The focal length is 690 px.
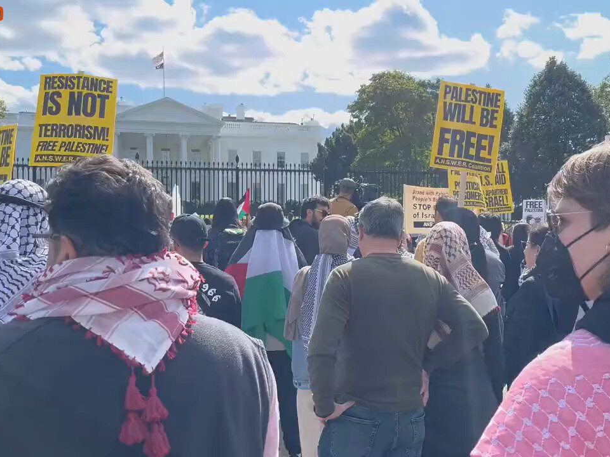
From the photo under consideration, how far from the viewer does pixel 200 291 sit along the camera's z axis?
429 centimetres

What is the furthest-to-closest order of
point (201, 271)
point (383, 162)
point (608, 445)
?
1. point (383, 162)
2. point (201, 271)
3. point (608, 445)

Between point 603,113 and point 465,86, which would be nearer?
point 465,86

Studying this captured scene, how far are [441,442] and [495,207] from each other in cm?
940

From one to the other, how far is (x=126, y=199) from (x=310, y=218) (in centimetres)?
604

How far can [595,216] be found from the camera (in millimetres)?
1466

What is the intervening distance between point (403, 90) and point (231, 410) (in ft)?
179

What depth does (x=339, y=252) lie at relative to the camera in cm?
454

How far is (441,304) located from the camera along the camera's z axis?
352 cm

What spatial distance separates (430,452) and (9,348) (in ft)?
8.92

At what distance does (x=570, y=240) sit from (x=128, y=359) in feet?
3.36

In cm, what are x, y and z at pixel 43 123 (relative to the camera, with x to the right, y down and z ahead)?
(-298, -120, 798)

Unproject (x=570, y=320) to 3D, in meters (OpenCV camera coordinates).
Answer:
(1.30, 0.45, 3.35)

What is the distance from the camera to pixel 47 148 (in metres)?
7.94

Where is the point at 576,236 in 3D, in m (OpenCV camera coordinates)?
(0.60, 0.02, 1.51)

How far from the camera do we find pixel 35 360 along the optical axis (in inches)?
59.0

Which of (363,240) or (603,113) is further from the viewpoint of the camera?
(603,113)

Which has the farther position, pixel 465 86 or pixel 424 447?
pixel 465 86

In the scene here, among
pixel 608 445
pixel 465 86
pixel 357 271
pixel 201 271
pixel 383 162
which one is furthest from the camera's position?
pixel 383 162

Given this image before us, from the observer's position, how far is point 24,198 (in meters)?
2.61

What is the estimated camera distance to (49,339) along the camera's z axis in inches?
60.0

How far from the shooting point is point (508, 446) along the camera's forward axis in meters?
1.27

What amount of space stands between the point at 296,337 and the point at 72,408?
10.7 feet
